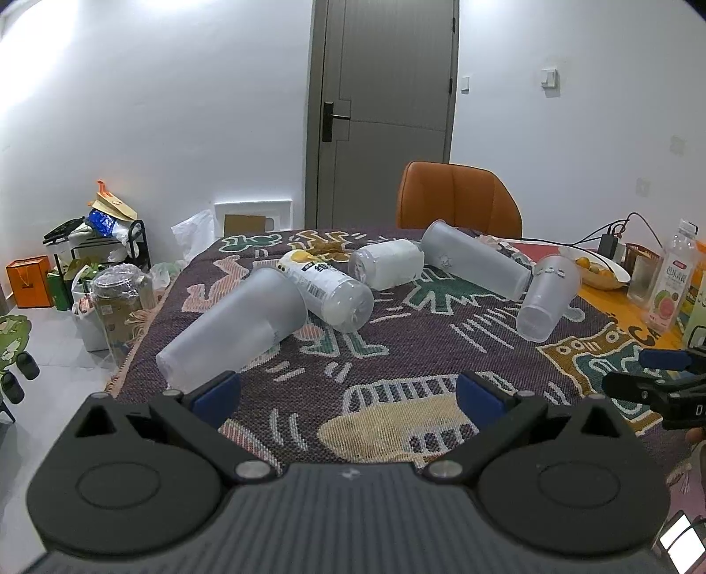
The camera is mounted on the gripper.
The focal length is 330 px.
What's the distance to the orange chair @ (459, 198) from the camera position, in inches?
39.1 inches
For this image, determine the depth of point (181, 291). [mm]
435 millimeters
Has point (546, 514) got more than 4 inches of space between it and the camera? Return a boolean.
false
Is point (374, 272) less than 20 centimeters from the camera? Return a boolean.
false
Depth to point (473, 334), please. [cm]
38.4 centimeters
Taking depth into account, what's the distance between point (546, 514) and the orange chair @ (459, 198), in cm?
106.5 centimeters
